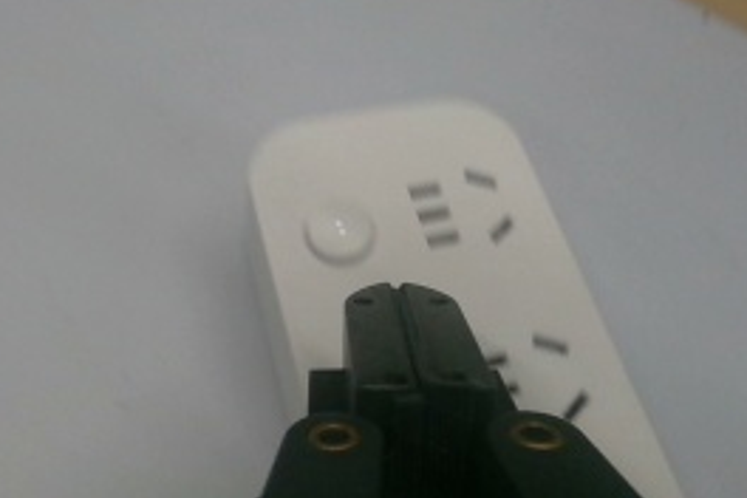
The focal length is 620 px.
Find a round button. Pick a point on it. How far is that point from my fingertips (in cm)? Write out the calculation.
Where the fingertips would meet: pixel (376, 332), depth: about 11.2 cm
Round button: pixel (338, 227), depth: about 13.1 cm
Ahead = object depth - fingertip depth = 13.1 - 11.2 = 1.9 cm
Right of the fingertips: about -0.7 cm
Down from the fingertips: about -2.1 cm
Total distance = sqrt(ahead^2 + right^2 + down^2) = sqrt(1.9^2 + (-0.7)^2 + (-2.1)^2) = 2.9 cm
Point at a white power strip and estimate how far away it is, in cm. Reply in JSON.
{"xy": [400, 196], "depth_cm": 13.8}
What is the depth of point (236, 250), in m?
0.162
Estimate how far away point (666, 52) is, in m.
0.213
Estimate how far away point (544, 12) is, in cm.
21.2
